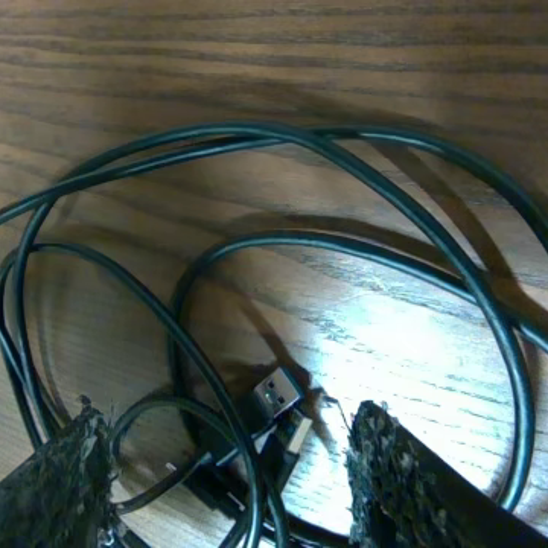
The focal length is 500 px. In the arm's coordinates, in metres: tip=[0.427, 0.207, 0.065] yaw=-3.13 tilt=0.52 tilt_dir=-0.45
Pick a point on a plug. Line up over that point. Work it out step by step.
Plug: pixel (270, 399)
Where the gripper would land: (327, 339)
Gap right in the image: about -0.016 m
Gap up in the image: about -0.022 m
Image right, in the arm's axes = (cos(yaw), sin(yaw)) = (cos(-3.13), sin(-3.13)) = (-1.000, -0.012)
Image up, in the arm's axes = (-sin(yaw), cos(yaw)) = (0.012, -1.000)
Move = gap right * image right + gap up * image up = -0.016 * (-1.000, -0.012) + (-0.022) * (0.012, -1.000) = (0.016, 0.022) m
Goal = tip + move = (0.427, 0.207) + (0.016, 0.022) = (0.443, 0.229) m
Length of the move = sqrt(0.016^2 + 0.022^2) = 0.027 m
Lined up before moving (within 0.02 m)? 0.027 >= 0.02, so no
